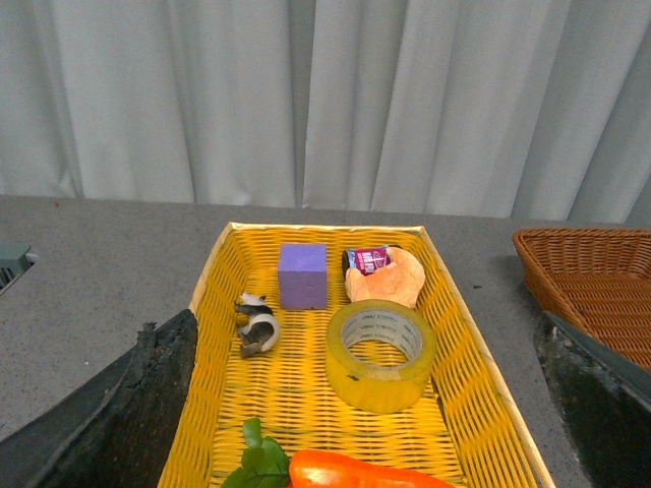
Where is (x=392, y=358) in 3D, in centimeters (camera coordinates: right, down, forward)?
(7.2, 11.7, 43.7)

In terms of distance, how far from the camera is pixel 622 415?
0.241ft

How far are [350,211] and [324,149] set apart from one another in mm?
126

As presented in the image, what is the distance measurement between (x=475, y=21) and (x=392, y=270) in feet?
1.258

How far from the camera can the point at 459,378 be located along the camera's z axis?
38.4 cm

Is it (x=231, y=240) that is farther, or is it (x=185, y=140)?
(x=185, y=140)

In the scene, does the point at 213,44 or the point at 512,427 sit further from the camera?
the point at 213,44

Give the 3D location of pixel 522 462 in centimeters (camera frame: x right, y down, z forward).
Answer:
(14.2, 15.3, 29.0)

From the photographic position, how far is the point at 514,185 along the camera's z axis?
0.712 metres

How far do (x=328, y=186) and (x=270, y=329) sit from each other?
0.350m

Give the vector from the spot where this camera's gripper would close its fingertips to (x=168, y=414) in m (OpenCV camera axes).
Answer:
(-0.043, 0.016, -0.018)

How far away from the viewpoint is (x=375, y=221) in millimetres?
706

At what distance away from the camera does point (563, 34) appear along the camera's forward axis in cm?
59.6

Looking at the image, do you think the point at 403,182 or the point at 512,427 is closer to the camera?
the point at 512,427

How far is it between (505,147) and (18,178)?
84.2 cm

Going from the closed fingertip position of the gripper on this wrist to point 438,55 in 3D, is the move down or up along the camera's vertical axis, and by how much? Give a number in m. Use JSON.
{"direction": "up", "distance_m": 0.298}

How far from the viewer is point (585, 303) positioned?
530 mm

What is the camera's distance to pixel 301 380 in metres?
0.409

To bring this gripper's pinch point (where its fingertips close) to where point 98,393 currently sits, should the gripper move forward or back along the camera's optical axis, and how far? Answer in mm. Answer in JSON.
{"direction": "back", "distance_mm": 33}

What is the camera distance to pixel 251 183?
0.706 m

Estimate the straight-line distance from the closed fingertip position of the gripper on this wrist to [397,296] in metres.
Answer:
0.366

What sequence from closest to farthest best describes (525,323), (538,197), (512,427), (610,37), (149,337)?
(149,337) < (512,427) < (525,323) < (610,37) < (538,197)

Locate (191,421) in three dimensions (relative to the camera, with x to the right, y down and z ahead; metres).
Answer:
(-0.107, 0.138, 0.326)

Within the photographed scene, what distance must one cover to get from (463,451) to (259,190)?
0.517m

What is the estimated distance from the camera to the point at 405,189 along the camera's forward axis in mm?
708

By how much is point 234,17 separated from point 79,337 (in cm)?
46.3

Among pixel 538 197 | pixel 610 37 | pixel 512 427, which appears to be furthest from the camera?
pixel 538 197
